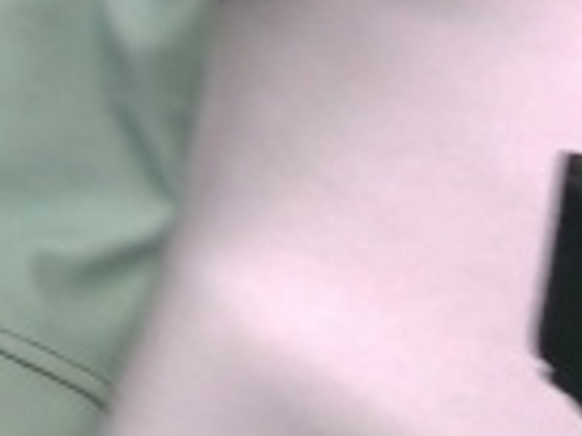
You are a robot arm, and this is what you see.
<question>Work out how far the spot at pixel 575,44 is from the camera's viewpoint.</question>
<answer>Roughly 18.5cm.</answer>
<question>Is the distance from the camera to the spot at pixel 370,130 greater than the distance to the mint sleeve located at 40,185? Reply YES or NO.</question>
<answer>YES</answer>
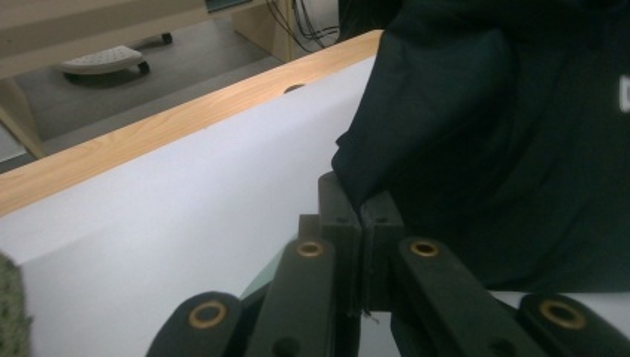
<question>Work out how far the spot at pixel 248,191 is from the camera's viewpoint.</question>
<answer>Roughly 30.6cm.</answer>
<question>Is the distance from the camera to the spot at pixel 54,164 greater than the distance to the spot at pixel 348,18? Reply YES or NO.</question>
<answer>NO</answer>
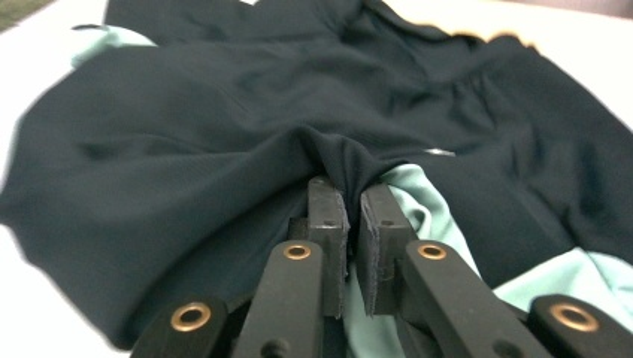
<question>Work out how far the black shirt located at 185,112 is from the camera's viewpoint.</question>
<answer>Roughly 18.4cm.</answer>
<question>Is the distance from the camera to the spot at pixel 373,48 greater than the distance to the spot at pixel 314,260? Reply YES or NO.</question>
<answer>YES</answer>
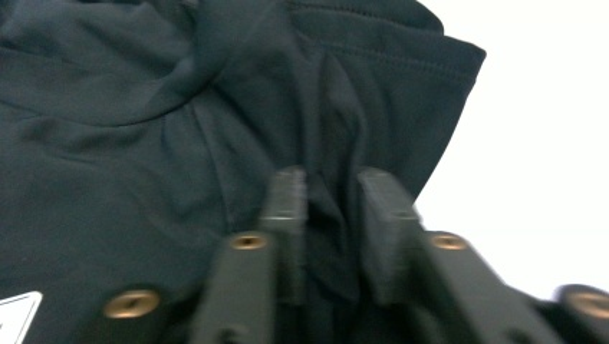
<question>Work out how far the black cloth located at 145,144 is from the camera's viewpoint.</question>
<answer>Roughly 13.7cm.</answer>
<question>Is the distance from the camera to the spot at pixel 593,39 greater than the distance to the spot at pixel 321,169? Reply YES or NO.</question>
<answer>YES</answer>
